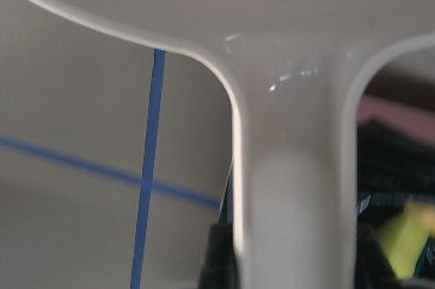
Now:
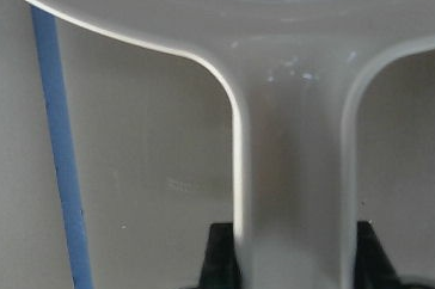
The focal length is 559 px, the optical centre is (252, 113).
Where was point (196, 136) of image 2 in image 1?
out of view
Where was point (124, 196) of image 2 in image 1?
out of view
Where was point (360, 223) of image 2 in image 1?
on the gripper
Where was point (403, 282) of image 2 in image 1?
on the gripper
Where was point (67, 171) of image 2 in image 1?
out of view
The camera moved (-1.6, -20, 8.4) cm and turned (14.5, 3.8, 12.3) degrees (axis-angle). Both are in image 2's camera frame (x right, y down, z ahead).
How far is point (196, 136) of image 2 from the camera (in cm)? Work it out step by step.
In image 1: out of view, so can't triangulate
Depth ≈ 24.8 cm
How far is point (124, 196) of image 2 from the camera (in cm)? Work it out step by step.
In image 1: out of view, so can't triangulate
Depth ≈ 26.0 cm
